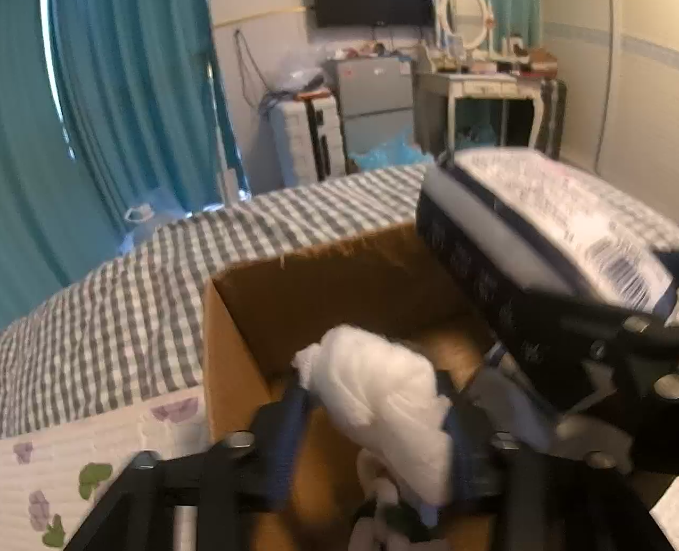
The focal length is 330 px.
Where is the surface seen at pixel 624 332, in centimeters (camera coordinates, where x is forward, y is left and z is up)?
(6.0, -7.3, -1.4)

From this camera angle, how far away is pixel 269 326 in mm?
187

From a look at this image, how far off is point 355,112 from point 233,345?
1562 millimetres

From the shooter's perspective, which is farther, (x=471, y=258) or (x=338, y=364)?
(x=471, y=258)

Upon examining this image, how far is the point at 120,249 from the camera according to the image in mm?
1702

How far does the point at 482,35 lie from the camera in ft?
5.204

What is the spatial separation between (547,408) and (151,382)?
28.7 cm

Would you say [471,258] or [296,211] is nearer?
[471,258]

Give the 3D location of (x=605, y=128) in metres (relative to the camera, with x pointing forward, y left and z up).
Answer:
(1.511, -1.765, 1.050)

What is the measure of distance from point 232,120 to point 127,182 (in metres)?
0.737

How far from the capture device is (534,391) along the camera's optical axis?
0.358 feet

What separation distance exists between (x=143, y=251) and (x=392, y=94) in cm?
151.0

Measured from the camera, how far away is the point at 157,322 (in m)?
0.288

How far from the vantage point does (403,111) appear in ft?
5.094

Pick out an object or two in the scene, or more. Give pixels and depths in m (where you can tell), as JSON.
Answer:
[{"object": "open brown cardboard box", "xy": [242, 364]}, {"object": "floral white quilt", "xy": [50, 475]}, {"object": "crumpled white cloth wad", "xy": [386, 390], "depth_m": 0.086}]

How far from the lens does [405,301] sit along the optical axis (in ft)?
0.699

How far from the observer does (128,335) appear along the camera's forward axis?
0.280 metres

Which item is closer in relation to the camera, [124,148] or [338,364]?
[338,364]
